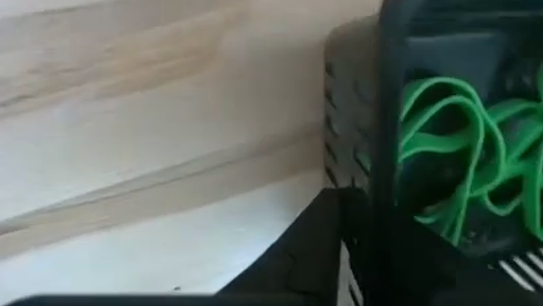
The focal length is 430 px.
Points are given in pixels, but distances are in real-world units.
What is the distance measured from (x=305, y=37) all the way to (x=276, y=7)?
1.2cm

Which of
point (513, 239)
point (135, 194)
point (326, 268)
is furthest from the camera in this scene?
point (513, 239)

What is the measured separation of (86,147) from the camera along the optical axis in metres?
0.119

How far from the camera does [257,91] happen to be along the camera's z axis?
0.404 ft

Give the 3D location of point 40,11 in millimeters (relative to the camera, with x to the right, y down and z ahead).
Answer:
(-54, -33, 103)

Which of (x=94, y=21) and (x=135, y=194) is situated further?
(x=135, y=194)

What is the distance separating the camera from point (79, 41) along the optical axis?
108mm

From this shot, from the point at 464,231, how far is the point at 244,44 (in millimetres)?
100

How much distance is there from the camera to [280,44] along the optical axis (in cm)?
11.9

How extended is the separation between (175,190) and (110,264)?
30 mm

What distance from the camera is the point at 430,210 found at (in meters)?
0.139

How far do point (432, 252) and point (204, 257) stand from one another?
8.9cm

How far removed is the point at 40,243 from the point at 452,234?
12.3 centimetres

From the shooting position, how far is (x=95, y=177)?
0.402 feet

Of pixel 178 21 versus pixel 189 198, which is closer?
pixel 178 21

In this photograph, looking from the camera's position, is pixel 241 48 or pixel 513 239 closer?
pixel 241 48

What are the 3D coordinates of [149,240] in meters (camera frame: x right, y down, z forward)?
(-0.036, 0.026, 0.134)

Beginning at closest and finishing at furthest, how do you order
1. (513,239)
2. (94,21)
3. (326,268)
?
(326,268), (94,21), (513,239)

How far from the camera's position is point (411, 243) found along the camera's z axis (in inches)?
2.87

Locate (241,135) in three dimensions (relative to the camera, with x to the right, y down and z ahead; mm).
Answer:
(-8, -5, 128)

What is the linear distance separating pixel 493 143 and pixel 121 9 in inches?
4.61

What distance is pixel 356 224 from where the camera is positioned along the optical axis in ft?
0.311

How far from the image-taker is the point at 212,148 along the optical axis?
12.7 centimetres
